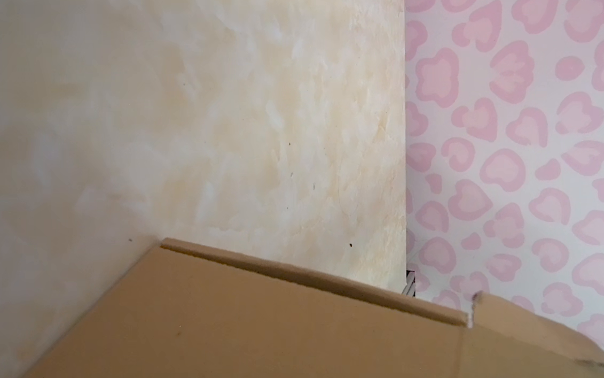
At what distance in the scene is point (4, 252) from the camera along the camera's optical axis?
14.3 cm

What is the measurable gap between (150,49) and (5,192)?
3.36 inches

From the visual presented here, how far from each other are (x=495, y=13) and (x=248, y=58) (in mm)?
479

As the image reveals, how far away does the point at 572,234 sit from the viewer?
549 mm

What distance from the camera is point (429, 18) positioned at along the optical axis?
587 millimetres

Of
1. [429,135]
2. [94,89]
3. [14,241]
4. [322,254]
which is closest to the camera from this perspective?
[14,241]

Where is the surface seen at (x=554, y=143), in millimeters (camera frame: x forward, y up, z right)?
(534, 69, 409)

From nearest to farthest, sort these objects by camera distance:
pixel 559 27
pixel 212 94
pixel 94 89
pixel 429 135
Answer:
pixel 94 89, pixel 212 94, pixel 559 27, pixel 429 135

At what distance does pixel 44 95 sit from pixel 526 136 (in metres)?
0.620

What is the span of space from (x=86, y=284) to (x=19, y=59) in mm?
86

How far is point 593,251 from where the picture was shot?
53.7 centimetres

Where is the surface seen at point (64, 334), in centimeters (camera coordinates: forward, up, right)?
(16.0, -5.7, -9.7)

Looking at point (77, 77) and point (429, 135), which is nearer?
point (77, 77)

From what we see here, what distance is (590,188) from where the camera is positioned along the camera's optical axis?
1.709 feet

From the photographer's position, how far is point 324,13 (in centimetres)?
33.4

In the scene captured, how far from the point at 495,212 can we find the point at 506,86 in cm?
20.4

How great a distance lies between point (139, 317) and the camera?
15.6 cm

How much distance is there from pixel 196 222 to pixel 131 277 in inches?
1.91

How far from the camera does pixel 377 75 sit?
0.463 meters

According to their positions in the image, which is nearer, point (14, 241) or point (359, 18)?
point (14, 241)

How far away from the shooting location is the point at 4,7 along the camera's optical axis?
0.140 m

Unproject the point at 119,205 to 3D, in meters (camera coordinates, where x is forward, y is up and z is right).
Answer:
(0.178, -0.007, -0.083)

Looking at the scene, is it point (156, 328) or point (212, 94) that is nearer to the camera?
point (156, 328)
